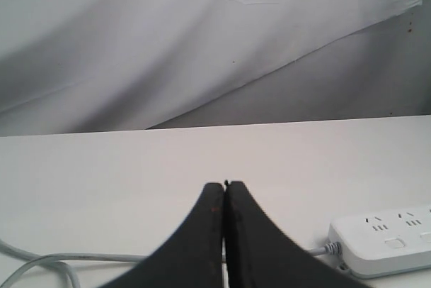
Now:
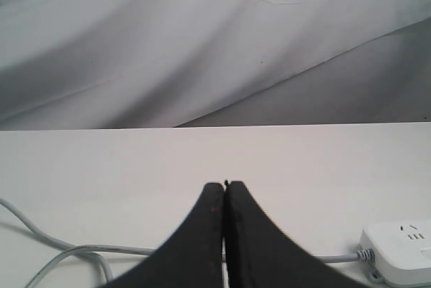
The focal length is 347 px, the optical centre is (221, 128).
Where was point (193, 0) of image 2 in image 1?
[161, 0]
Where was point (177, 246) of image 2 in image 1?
on the gripper
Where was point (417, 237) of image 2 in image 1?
[382, 228]
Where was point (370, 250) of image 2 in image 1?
[337, 243]
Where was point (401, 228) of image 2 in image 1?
[366, 220]
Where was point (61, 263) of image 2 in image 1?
[25, 274]
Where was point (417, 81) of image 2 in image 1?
[383, 78]
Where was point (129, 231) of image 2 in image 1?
[98, 237]
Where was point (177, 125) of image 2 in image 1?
[150, 127]
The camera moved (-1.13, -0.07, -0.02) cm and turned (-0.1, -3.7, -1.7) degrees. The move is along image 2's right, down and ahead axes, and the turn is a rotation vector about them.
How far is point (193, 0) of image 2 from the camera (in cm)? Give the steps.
Match in image 1: (161, 0)
Lens distortion: small
Corrected for the turn = (161, 0) rotated by (0.1, 3.7, 1.7) degrees = (188, -1)
Disparity in x = 188 − 193 = -5 px, too small to triangulate
Estimated depth ≈ 77.7 cm
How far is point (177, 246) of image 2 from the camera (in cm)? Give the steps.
Match in image 1: it moves with the camera, so can't triangulate
Estimated depth ≈ 7.6 cm
